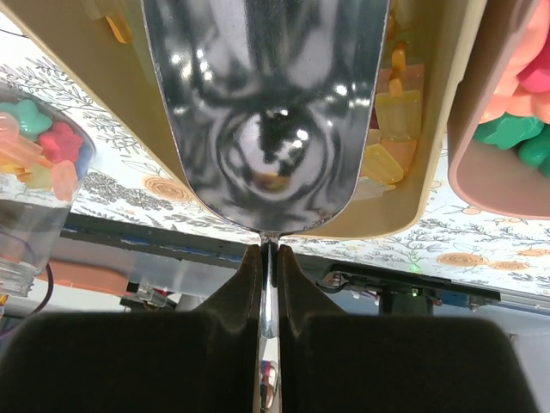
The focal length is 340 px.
**Question:** Which is nearer to us in this shot, pixel (281, 188) or pixel (106, 231)?
**Answer:** pixel (281, 188)

**Question:** Figure out whether pixel (139, 187) or pixel (253, 170) is nearer the camera.
**Answer:** pixel (253, 170)

**Question:** What distance separates pixel (191, 113) from pixel (253, 170)? In meters, please.
**Answer:** about 0.025 m

**Question:** Which is closer to where the photo was taken from, pixel (72, 237) or pixel (191, 113)?
**Answer:** pixel (191, 113)

**Question:** distance pixel (106, 231) and pixel (281, 188)
In meters, please.
**Answer:** about 0.380 m

**Question:** How much distance separates the camera from pixel (510, 41)? In meters, please.
**Answer:** about 0.064 m

**Question:** need distance pixel (510, 41) to pixel (139, 187)
In meters, please.
**Answer:** about 0.260 m

